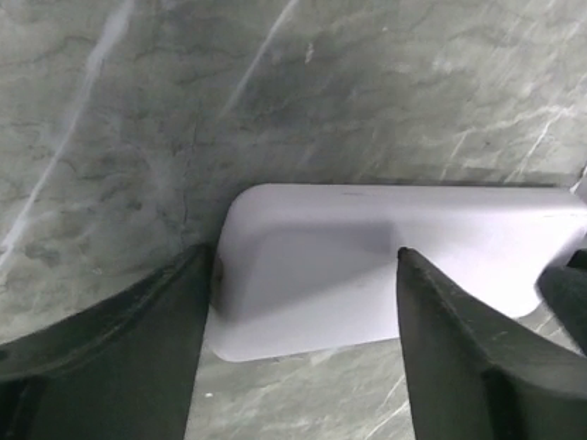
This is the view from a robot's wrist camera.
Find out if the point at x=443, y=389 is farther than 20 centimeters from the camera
no

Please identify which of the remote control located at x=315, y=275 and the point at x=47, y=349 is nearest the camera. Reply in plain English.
The point at x=47, y=349, by the look of it.

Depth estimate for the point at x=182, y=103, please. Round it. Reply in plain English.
The point at x=182, y=103 sits about 12 centimeters away.

